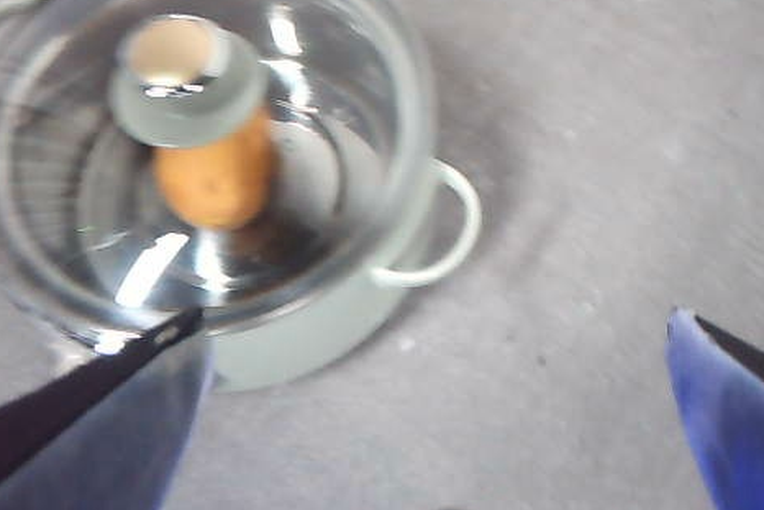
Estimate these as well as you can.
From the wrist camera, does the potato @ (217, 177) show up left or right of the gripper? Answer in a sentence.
The side of the gripper that the potato @ (217, 177) is on is the left.
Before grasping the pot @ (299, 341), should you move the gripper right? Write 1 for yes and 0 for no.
0
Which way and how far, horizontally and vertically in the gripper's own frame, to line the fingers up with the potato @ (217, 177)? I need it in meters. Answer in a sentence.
To line the gripper up with the potato @ (217, 177) in its own frame, it should move 0.122 meters left and 0.072 meters down.
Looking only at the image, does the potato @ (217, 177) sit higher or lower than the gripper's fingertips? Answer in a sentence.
The potato @ (217, 177) is higher in the image.
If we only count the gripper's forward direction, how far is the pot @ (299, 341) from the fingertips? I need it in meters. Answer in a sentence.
The along-axis distance from the fingertips to the pot @ (299, 341) works out to 0.209 meters.
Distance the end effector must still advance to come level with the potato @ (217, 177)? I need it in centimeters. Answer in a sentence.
Counting only the direction the gripper points, the potato @ (217, 177) is ahead of the jaw tips by 26.5 centimeters.
